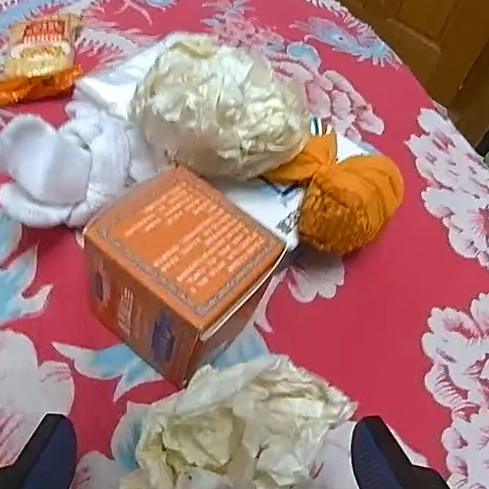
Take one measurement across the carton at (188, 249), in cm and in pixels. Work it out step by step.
Physical span: about 5.8 cm
Edge pixels: (117, 333), (230, 201)
Apparent span = sqrt((230 - 117)^2 + (333 - 201)^2) = 174 px
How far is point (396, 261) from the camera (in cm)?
21.7
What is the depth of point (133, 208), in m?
0.142
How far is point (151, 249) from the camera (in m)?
0.135
